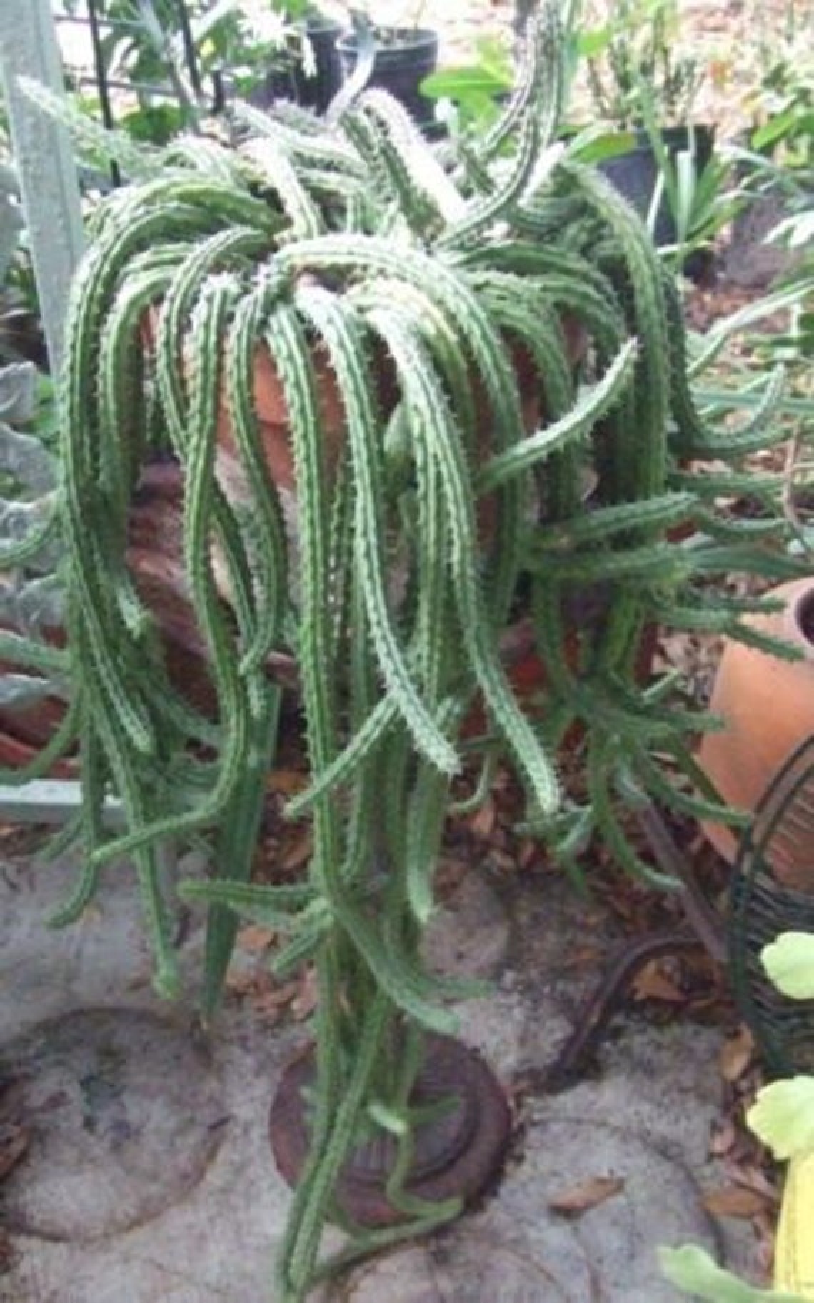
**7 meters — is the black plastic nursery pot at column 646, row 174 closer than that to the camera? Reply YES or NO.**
YES.

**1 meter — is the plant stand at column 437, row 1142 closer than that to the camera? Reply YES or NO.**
NO.

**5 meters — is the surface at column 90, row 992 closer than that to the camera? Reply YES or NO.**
YES.

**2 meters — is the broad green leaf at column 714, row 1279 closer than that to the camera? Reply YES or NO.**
YES.

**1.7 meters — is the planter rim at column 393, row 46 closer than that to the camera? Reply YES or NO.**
NO.

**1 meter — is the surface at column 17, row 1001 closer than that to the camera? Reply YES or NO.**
NO.

